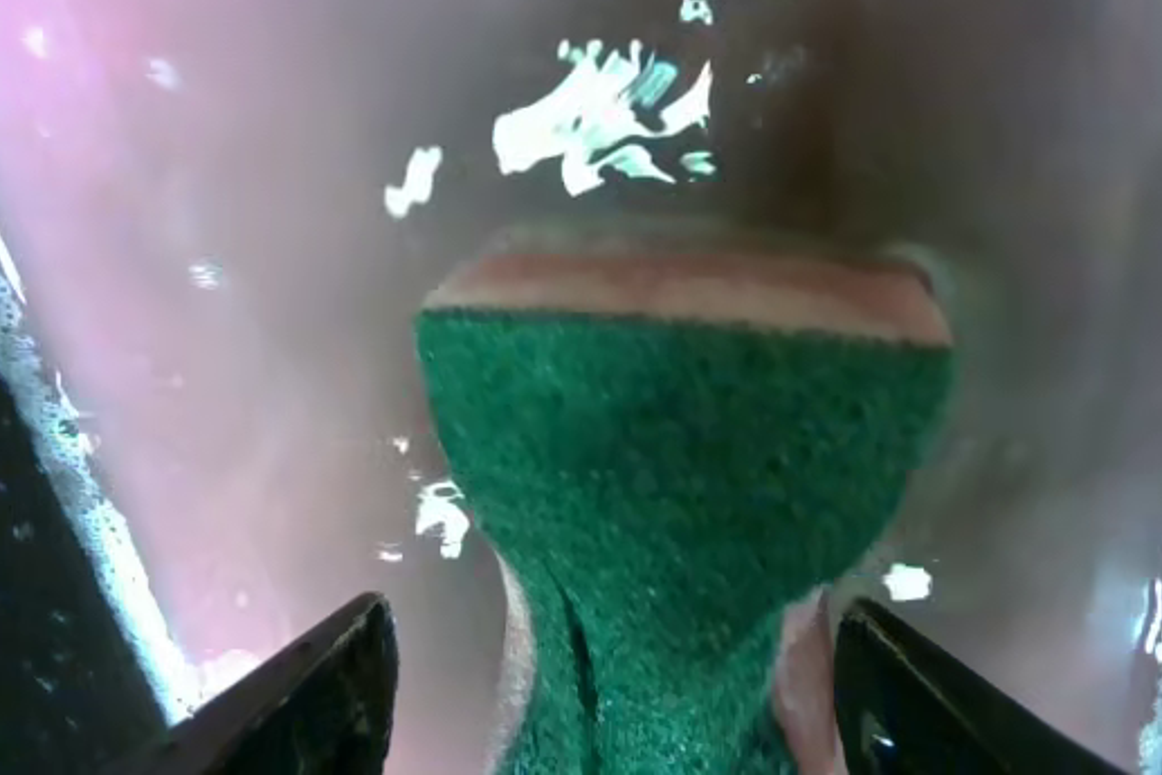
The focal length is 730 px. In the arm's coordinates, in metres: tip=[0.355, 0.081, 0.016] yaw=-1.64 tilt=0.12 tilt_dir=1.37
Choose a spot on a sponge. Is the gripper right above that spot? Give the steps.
Sponge: at (781, 347)
Where the gripper would land: (624, 554)
Offset right in the picture: about 0.017 m
Offset up in the picture: about 0.042 m
Picture right, in the arm's axes = (cos(yaw), sin(yaw)) = (cos(-1.64), sin(-1.64)) = (-0.069, -0.998)
Picture up, in the arm's axes = (-sin(yaw), cos(yaw)) = (0.998, -0.069)
Move = offset right * picture right + offset up * picture up = 0.017 * (-0.069, -0.998) + 0.042 * (0.998, -0.069) = (0.041, -0.020) m
New position = tip + move = (0.355, 0.081) + (0.041, -0.020) = (0.396, 0.061) m
Distance to move = sqrt(0.041^2 + (-0.020)^2) = 0.046 m
Lined up (within 0.02 m)? 0.046 >= 0.02, so no
